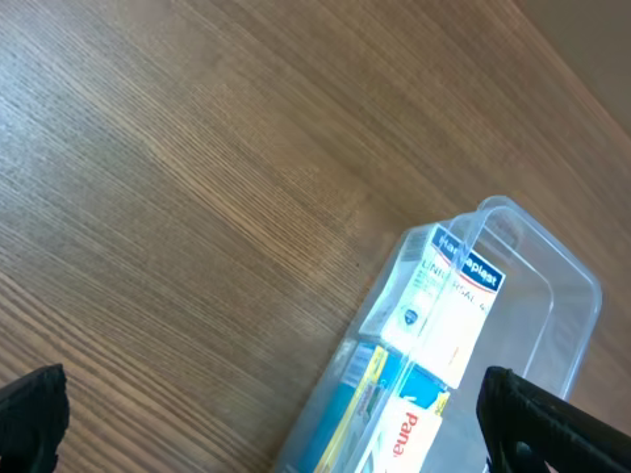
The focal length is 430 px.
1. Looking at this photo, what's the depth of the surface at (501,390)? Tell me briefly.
Around 9.0 centimetres.
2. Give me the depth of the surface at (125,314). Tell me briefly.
Estimated at 28.5 centimetres.
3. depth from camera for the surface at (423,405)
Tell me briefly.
Approximately 30.8 centimetres.
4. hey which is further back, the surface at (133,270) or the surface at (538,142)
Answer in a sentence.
The surface at (538,142) is farther.
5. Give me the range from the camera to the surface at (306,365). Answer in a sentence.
That's 34.1 centimetres.
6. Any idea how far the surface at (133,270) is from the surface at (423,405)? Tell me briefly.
22.6 centimetres
